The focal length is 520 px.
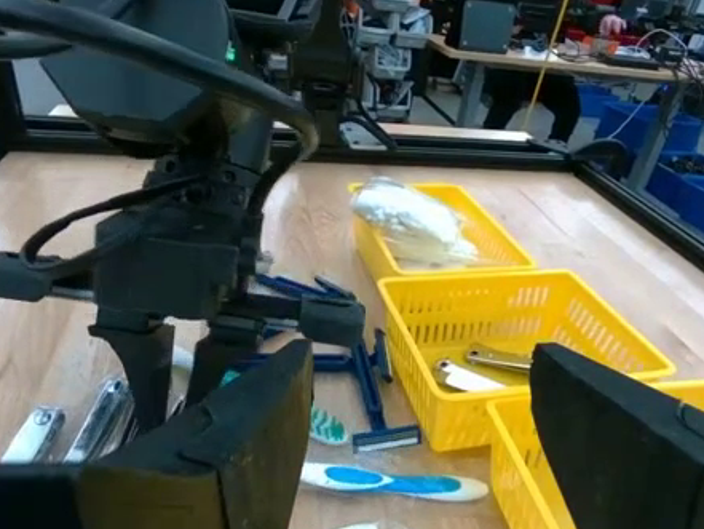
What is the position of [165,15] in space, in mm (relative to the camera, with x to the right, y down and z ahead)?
(-63, -84, 178)

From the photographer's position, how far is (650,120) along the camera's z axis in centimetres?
306.8

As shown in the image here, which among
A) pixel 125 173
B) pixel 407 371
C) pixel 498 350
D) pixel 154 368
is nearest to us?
pixel 154 368

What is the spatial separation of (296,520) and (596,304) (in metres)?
0.239

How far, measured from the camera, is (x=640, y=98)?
3.270 meters

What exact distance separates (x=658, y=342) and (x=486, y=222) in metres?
0.170

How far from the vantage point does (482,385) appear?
1.087 ft

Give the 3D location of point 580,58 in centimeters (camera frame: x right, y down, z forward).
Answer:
(107.9, -97.2, 242.0)

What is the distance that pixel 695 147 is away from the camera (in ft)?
11.050

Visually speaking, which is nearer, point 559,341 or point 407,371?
point 407,371

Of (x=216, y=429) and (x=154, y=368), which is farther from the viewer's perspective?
(x=154, y=368)

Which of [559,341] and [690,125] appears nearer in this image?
[559,341]

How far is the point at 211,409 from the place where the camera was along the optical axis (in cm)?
7.2

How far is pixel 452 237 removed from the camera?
390 millimetres

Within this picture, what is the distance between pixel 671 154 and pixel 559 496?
3.687m

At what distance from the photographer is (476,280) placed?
353 millimetres

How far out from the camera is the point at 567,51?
249.4cm

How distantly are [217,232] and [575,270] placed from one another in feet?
1.284

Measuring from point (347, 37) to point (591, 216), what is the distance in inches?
13.98

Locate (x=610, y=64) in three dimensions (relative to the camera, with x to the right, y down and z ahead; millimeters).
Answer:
(1237, -954, 2443)

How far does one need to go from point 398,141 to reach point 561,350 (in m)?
0.664

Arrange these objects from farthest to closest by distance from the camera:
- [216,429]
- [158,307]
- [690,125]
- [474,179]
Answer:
[690,125]
[474,179]
[158,307]
[216,429]

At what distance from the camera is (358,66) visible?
2.071 feet
